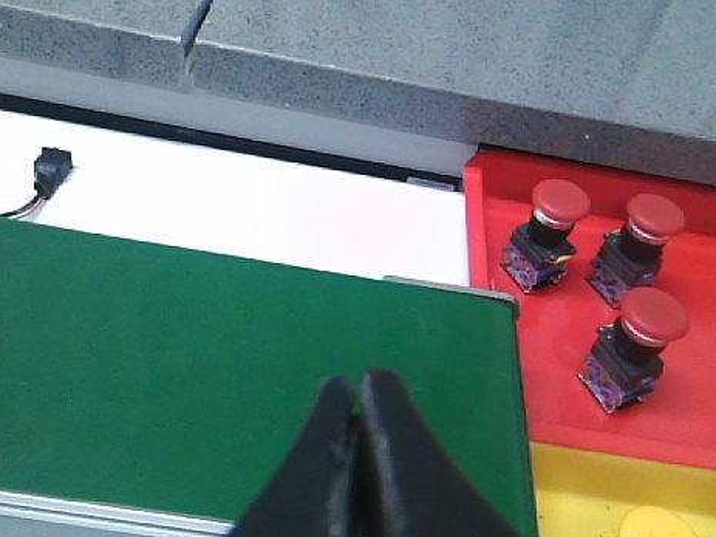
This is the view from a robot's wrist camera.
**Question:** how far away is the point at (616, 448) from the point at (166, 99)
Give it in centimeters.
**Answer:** 38.9 centimeters

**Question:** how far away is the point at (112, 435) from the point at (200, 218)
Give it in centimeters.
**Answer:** 22.5 centimeters

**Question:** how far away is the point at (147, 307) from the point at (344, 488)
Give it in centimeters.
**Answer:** 32.0 centimeters

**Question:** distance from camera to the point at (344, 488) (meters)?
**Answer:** 0.084 meters

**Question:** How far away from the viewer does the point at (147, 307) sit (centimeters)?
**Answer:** 38.7 centimeters

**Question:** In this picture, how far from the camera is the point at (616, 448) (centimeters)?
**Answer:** 42.2 centimeters

